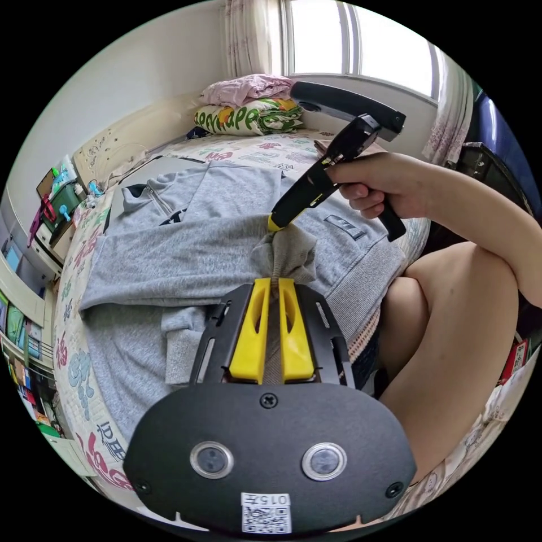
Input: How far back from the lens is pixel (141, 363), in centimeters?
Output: Approx. 17.2 centimetres
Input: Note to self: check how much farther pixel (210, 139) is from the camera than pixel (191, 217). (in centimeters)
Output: Approx. 73.9 centimetres
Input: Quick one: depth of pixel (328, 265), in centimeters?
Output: Approx. 25.5 centimetres
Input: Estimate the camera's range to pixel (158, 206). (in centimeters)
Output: Approx. 40.8 centimetres
